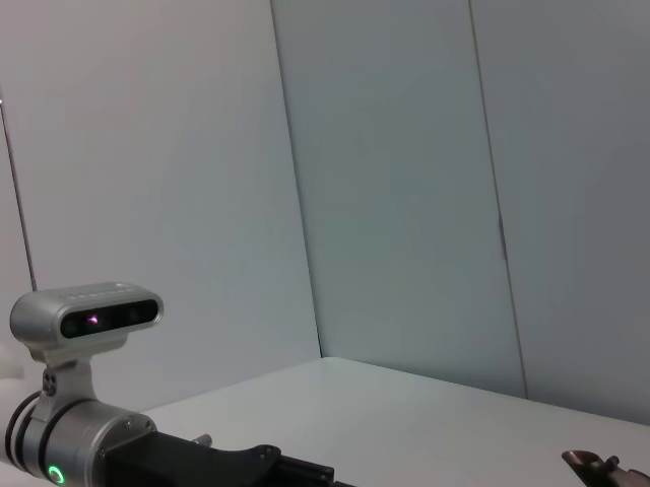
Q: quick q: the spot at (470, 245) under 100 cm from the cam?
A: yes
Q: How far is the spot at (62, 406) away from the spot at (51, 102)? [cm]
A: 54.6
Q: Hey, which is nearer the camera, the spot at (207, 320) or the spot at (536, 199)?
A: spot at (536, 199)
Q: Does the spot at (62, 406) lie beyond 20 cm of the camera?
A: yes
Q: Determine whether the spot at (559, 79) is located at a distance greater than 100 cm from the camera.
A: no
